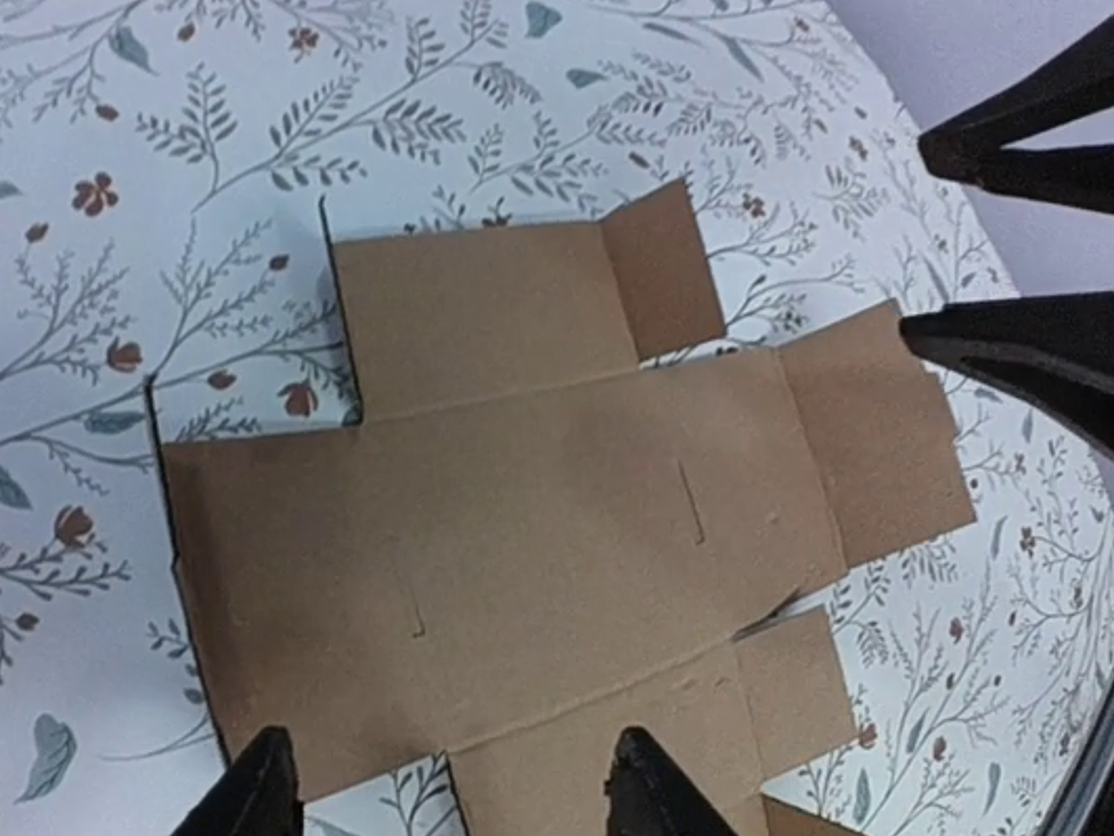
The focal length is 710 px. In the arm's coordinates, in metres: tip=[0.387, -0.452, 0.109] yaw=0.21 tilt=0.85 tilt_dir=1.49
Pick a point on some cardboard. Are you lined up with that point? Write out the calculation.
Cardboard: at (553, 543)
Going straight down, the gripper lands at: (340, 713)
Gap right in the image ≈ 0.066 m
Gap up in the image ≈ 0.052 m
Image right, in the arm's axes = (cos(yaw), sin(yaw)) = (cos(0.21), sin(0.21)) = (0.978, 0.208)
Image up, in the arm's axes = (-sin(yaw), cos(yaw)) = (-0.208, 0.978)
Move = gap right * image right + gap up * image up = 0.066 * (0.978, 0.208) + 0.052 * (-0.208, 0.978) = (0.054, 0.065) m
Goal = tip + move = (0.387, -0.452) + (0.054, 0.065) = (0.441, -0.387) m
Length of the move = sqrt(0.054^2 + 0.065^2) = 0.085 m
Lined up (within 0.02 m)? 0.085 >= 0.02, so no
